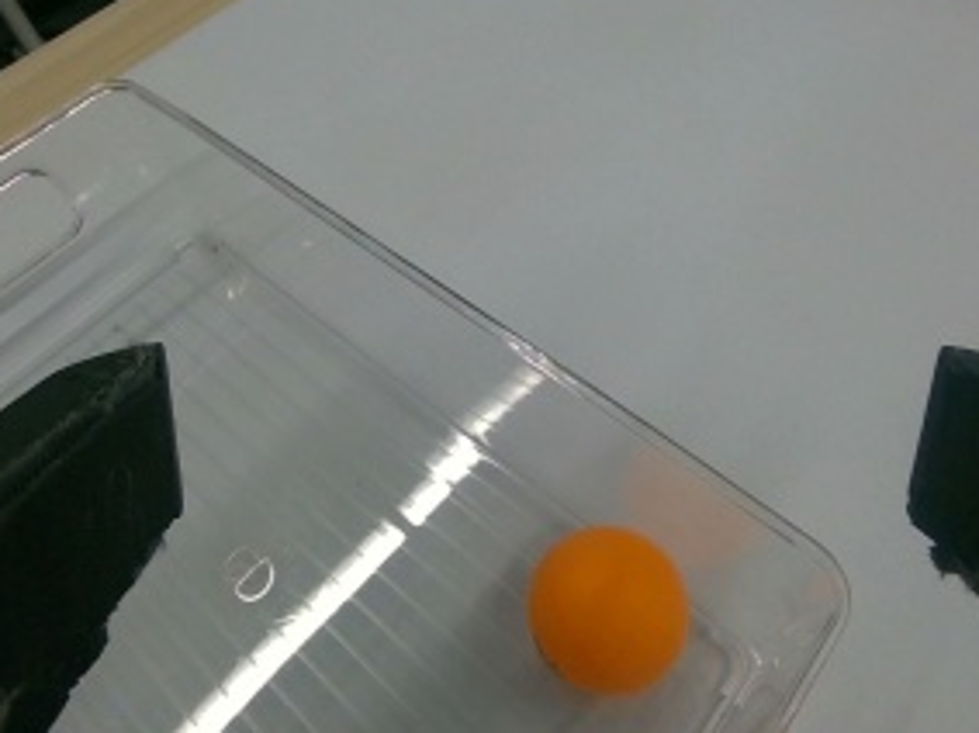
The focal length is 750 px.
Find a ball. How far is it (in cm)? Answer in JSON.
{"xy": [610, 610], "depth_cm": 18.0}
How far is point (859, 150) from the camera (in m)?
0.31
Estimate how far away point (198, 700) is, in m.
0.21
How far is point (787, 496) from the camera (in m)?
0.23
